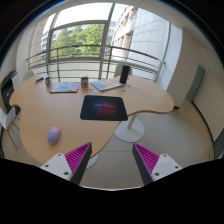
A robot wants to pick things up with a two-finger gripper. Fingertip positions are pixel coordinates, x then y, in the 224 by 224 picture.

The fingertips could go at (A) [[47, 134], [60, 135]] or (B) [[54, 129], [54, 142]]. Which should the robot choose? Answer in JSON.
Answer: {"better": "A", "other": "too_narrow"}

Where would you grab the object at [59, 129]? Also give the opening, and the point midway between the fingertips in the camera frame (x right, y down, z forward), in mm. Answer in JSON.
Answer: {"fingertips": [[47, 139], [59, 140]], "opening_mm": 75, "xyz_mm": [-297, 143, 348]}

